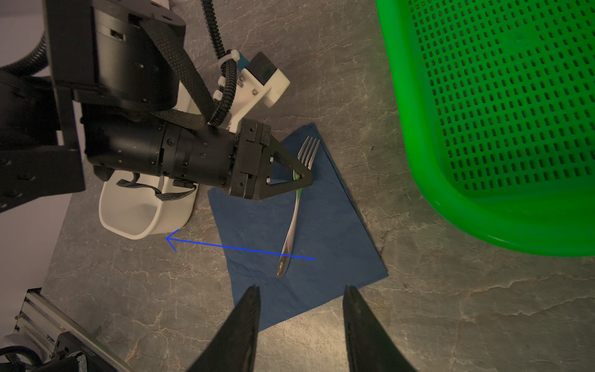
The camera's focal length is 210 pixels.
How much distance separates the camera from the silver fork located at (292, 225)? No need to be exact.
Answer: 27 centimetres
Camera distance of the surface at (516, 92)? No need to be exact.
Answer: 21 centimetres
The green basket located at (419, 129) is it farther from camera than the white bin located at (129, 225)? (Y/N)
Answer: N
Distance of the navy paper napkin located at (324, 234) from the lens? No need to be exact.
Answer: 26 centimetres
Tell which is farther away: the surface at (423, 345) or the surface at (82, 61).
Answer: the surface at (423, 345)
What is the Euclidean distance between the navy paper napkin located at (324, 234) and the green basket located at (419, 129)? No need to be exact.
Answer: 15 centimetres
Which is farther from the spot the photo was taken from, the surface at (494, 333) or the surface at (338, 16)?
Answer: the surface at (338, 16)
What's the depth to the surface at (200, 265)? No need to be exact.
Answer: 32 centimetres
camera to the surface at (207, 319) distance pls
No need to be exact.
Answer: 30 centimetres
